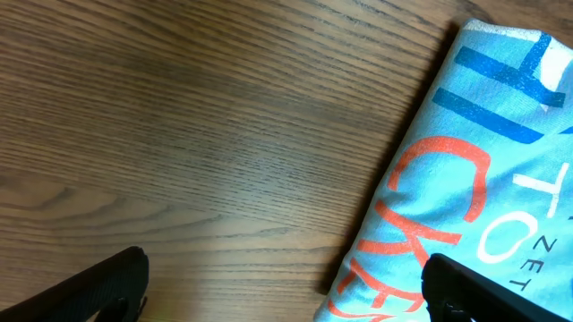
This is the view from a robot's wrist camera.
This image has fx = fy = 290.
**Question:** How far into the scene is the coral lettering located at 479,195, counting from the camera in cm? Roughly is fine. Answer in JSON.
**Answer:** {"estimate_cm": 17}

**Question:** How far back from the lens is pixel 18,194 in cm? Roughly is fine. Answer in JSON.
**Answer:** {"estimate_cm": 18}

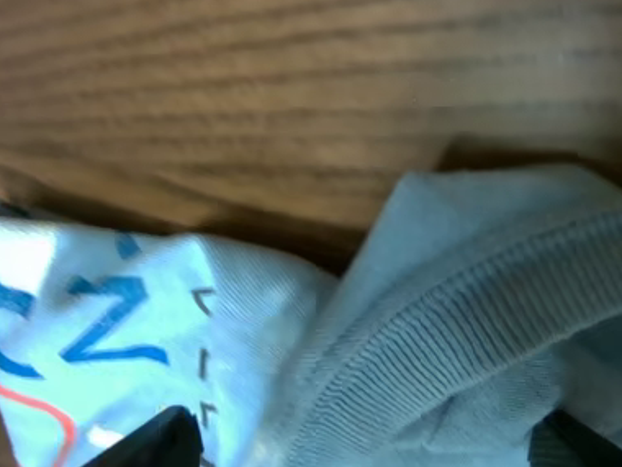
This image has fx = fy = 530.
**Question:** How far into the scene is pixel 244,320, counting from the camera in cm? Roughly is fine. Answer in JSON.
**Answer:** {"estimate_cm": 13}

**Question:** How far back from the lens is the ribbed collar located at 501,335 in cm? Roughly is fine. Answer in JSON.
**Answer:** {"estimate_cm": 8}

